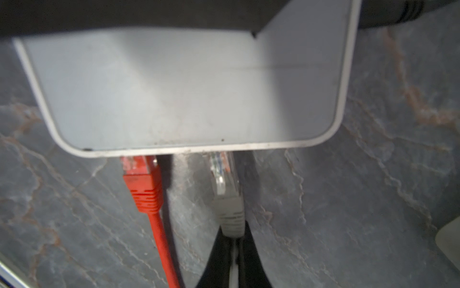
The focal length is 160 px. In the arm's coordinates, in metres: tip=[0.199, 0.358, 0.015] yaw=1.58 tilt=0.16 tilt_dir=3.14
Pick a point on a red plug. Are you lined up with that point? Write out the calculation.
Red plug: pixel (142, 184)
Where the gripper would land: (230, 224)
Offset right in the image: about -0.043 m
Offset up in the image: about 0.034 m
Image right, in the arm's axes = (cos(yaw), sin(yaw)) = (cos(1.58), sin(1.58)) = (-0.009, 1.000)
Image up, in the arm's axes = (-sin(yaw), cos(yaw)) = (-1.000, -0.009)
Move = offset right * image right + offset up * image up = -0.043 * (-0.009, 1.000) + 0.034 * (-1.000, -0.009) = (-0.034, -0.043) m
Target = tip + move = (0.199, 0.358) + (-0.034, -0.043) = (0.165, 0.315) m
Length of the move = sqrt((-0.034)^2 + (-0.043)^2) = 0.055 m
Lined up (within 0.02 m)? 0.055 >= 0.02, so no
